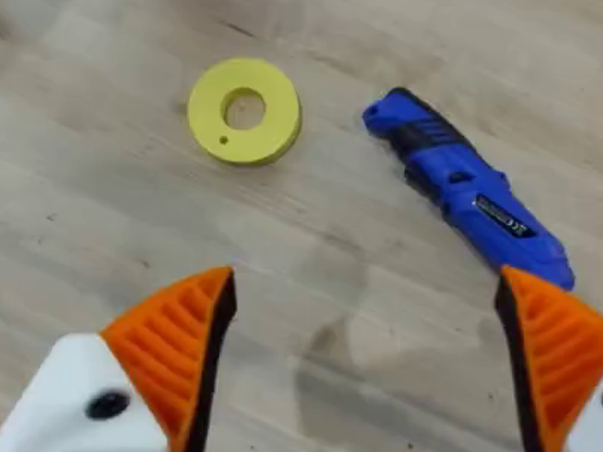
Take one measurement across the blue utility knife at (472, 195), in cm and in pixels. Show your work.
Actual span ~ 5.5 cm
Edge pixels: (447, 220), (499, 170)
Span in pixels = sqrt((499 - 447)**2 + (220 - 170)**2) = 72 px
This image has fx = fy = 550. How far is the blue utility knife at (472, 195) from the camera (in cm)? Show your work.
Distance = focal length * actual span / span in pixels = 550 * 5.5 / 72 = 42.0 cm
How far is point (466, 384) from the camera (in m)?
0.422
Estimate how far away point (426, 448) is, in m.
0.414
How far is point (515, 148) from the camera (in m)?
0.452
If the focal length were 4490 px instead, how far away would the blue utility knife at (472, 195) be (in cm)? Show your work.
Distance = focal length * actual span / span in pixels = 4490 * 5.5 / 72 = 343.0 cm
